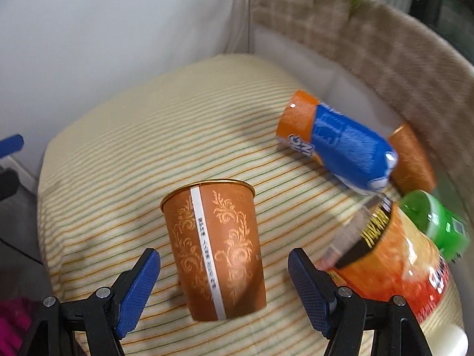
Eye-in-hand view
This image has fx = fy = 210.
- between the striped bench near 101,160 and the cup near 216,251 which is further from camera
- The striped bench.
- Width of the cup near 216,251 please. Use mm. No need to be exact. Spell it out.
- Fifty-five millimetres.
- Estimate the distance that separates the striped bench near 101,160 and the cup near 216,251. Use mm. No need to be exact. Spell it out.
- One hundred ninety-nine millimetres.
